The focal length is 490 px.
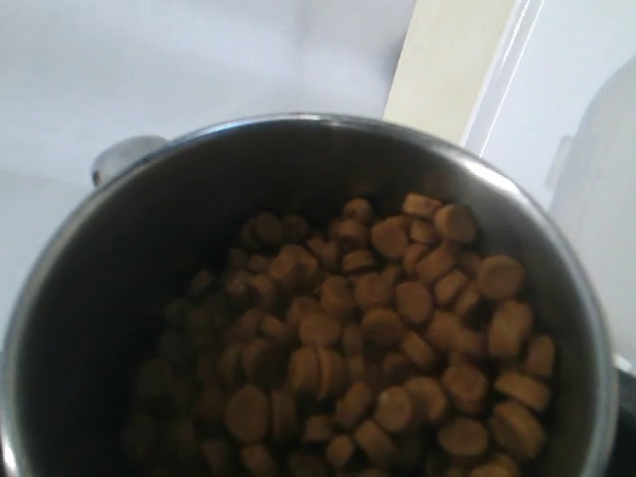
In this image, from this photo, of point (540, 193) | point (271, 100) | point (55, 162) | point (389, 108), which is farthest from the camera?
point (389, 108)

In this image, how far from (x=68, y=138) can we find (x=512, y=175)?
0.344 metres

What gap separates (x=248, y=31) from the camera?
1.380 feet

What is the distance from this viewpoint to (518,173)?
1.188ft

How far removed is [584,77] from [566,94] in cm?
1.5

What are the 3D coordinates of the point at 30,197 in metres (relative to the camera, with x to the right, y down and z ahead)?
(-0.226, -0.015, 0.391)

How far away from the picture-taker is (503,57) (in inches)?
15.21

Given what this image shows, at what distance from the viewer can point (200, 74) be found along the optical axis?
16.33 inches

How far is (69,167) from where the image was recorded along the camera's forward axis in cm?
39.6

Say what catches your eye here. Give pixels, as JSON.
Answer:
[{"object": "shiny stainless-steel mug", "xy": [150, 258]}, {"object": "small round brown kibble pellets", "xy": [397, 329]}]

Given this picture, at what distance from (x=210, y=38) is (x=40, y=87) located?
0.443 ft

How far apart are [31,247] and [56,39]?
16.6cm

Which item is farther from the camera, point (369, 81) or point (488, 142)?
point (369, 81)

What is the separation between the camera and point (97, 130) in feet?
1.299

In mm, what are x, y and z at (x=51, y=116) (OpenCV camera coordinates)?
(-203, -77, 379)

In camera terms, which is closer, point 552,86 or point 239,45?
point 552,86

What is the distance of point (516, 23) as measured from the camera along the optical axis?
37.8 cm

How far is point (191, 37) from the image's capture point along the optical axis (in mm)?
403
